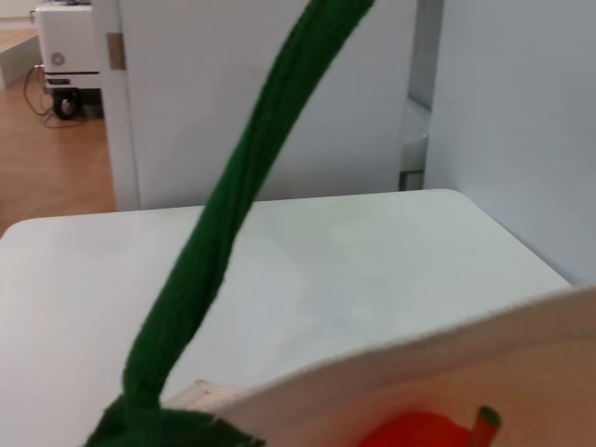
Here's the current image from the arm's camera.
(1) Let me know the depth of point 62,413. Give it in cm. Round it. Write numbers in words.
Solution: forty-three centimetres
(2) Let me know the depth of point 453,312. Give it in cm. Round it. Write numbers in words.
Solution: fifty-five centimetres
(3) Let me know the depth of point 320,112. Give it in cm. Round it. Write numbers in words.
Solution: eighty-three centimetres
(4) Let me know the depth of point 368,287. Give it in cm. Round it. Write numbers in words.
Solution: fifty-nine centimetres
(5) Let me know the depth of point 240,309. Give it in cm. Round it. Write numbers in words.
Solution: fifty-five centimetres
